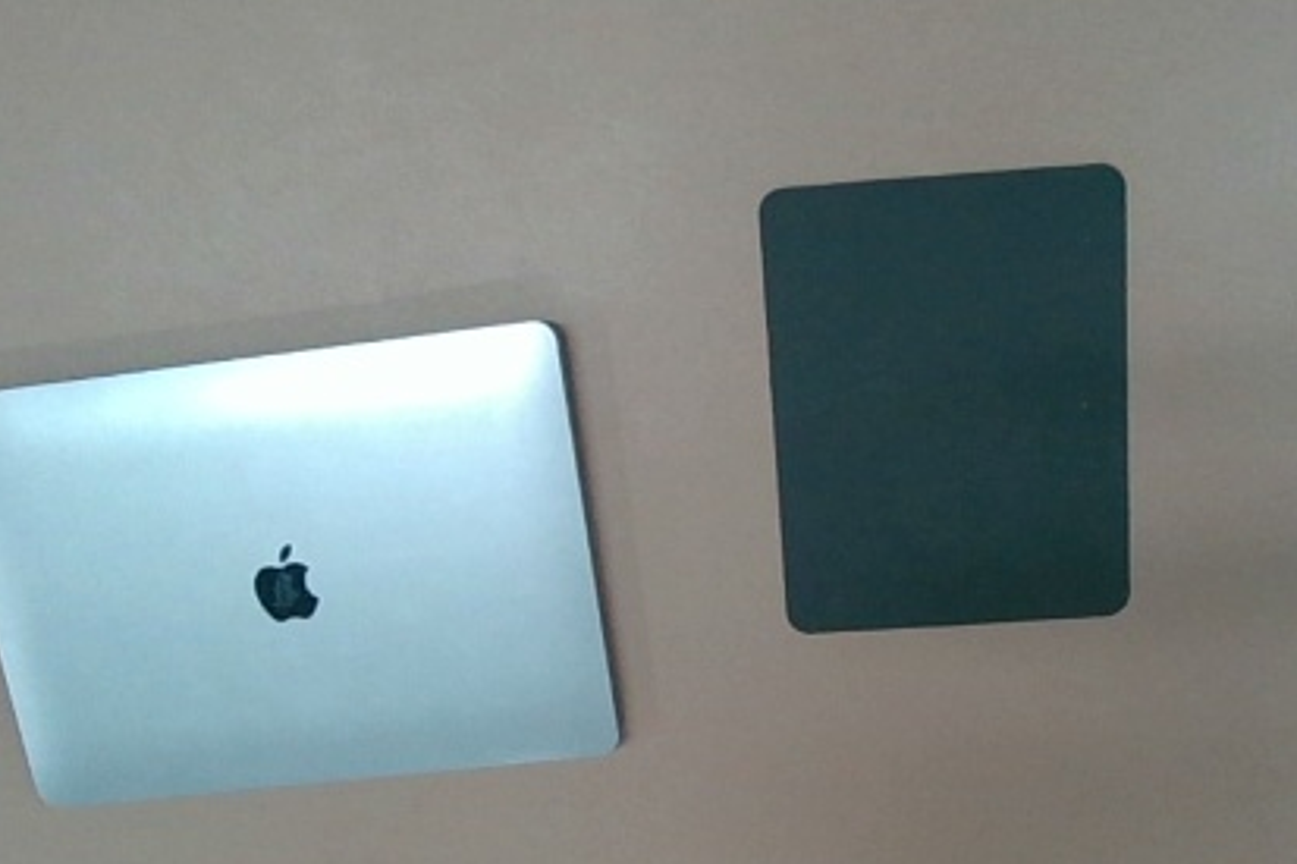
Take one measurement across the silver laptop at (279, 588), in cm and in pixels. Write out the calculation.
Physical size ≈ 21.3 cm
Edge pixels: (250, 358), (305, 785)
Size in the image = √((305 - 250)² + (785 - 358)²) = 431 px
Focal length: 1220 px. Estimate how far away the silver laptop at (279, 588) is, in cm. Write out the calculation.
Distance from the camera = focal length × physical size / size in the image = 1220 × 21.3 / 431 = 60.3 cm
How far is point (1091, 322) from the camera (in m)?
0.556
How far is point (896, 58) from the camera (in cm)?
53.4
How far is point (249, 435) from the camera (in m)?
0.575
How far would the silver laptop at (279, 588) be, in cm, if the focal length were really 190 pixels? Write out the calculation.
Distance from the camera = focal length × physical size / size in the image = 190 × 21.3 / 431 = 9.4 cm
